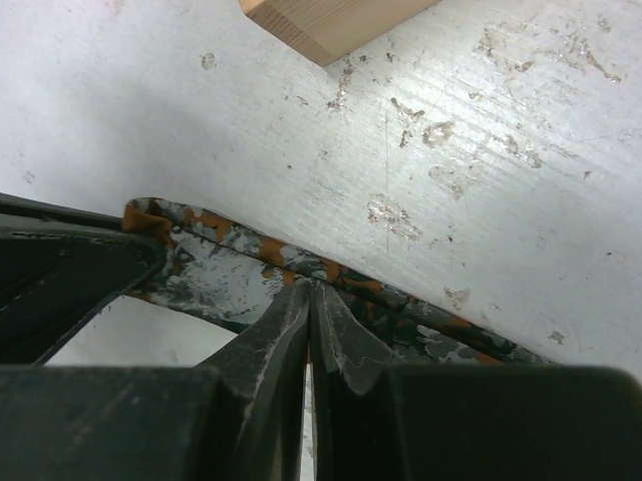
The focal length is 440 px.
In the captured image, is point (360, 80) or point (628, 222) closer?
point (628, 222)

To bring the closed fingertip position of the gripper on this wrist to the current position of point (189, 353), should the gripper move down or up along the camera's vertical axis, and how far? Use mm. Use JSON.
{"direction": "down", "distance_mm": 34}

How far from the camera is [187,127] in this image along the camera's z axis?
187 millimetres

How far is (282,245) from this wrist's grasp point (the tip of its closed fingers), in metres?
0.030

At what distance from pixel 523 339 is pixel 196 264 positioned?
12.3cm

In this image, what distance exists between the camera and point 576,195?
0.133 meters

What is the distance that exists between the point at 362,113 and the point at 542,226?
0.071 m

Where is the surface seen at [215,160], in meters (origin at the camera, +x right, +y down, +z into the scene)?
(-0.045, -0.034, 0.183)

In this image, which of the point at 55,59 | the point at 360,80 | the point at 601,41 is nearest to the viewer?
the point at 601,41

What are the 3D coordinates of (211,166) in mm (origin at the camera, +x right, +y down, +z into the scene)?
(-47, -31, 184)

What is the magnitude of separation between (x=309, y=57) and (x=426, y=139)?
0.160 feet

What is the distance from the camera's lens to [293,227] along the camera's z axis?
0.564ft

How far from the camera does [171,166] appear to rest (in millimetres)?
192

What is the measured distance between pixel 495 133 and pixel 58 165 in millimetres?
207

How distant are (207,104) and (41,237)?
3.29 inches

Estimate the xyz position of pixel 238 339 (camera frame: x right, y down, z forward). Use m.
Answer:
(-0.018, 0.021, 0.094)

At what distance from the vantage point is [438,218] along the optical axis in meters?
0.150

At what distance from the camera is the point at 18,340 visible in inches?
5.52

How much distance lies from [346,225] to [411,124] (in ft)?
0.140

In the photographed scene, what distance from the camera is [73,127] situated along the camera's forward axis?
0.702 ft

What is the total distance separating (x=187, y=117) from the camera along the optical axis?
18.7 cm

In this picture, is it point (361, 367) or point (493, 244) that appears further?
point (493, 244)

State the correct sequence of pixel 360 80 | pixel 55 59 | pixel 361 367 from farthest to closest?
pixel 55 59 > pixel 360 80 > pixel 361 367

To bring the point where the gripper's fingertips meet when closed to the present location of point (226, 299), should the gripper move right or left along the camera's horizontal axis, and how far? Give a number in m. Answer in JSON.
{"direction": "left", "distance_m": 0.034}

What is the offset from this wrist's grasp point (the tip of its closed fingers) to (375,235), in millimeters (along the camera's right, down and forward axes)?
(24, -20, 10)

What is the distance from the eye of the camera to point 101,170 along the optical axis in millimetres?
209

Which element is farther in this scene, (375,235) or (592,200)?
(375,235)
